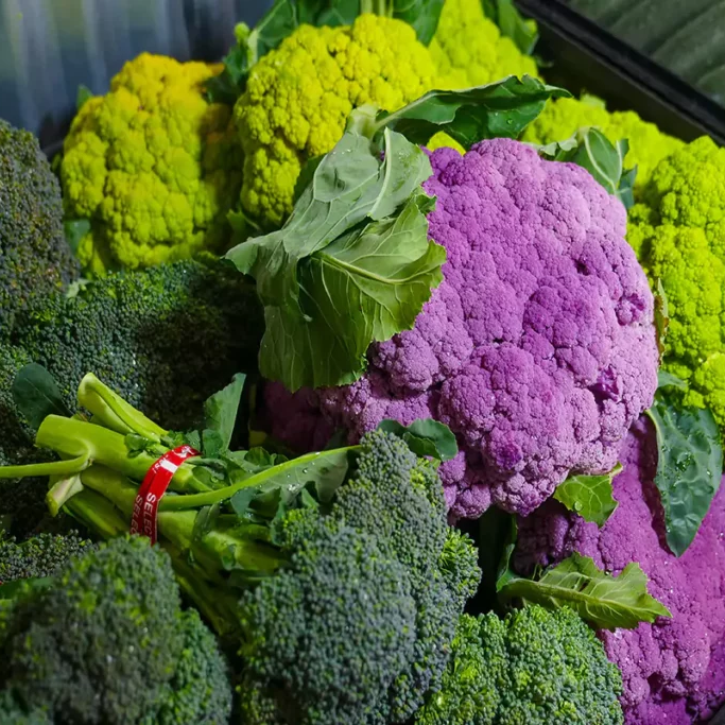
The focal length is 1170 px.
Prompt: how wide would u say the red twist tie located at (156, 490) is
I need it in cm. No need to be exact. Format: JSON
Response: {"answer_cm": 1}

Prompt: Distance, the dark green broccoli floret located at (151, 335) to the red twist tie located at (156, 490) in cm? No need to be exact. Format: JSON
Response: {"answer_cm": 12}

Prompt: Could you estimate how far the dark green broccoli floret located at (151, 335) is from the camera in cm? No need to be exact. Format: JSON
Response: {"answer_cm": 56}

